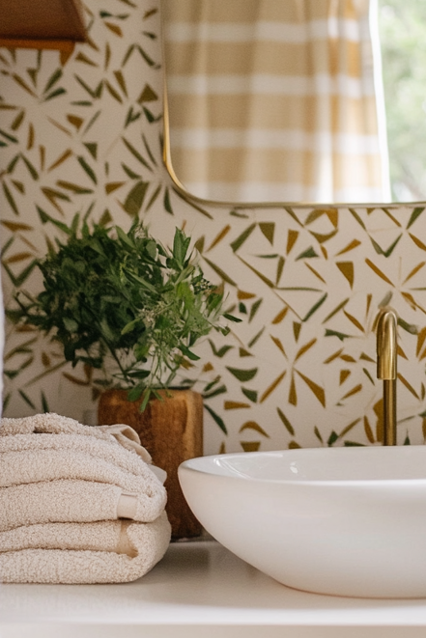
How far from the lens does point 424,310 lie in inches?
57.8

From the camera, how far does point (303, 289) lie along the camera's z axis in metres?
1.50

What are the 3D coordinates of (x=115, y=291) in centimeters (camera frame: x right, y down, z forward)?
(-13, -4, 135)

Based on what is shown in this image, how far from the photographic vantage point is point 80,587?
1134mm

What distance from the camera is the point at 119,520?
3.77ft

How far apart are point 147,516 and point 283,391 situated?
433 millimetres

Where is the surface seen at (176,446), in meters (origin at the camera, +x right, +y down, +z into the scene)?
(-0.05, 0.17, 1.36)

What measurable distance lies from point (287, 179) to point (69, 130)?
0.35m

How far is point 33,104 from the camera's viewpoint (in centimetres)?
157

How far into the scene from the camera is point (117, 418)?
4.51 ft

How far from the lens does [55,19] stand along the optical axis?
4.80ft

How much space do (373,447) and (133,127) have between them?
62 cm

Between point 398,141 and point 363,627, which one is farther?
point 398,141

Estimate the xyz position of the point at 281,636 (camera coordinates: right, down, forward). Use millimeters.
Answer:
(65, 297, 935)

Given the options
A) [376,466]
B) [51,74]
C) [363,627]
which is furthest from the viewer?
[51,74]

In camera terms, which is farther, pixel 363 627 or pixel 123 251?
pixel 123 251

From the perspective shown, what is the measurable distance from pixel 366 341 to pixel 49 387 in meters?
0.49

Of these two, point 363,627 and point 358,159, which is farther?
point 358,159

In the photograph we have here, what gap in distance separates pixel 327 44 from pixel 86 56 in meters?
0.38

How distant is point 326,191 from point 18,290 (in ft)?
1.63

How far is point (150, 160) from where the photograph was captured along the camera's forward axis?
154cm

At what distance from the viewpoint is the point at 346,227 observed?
4.89ft

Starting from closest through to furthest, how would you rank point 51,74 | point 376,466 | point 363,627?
point 363,627 < point 376,466 < point 51,74
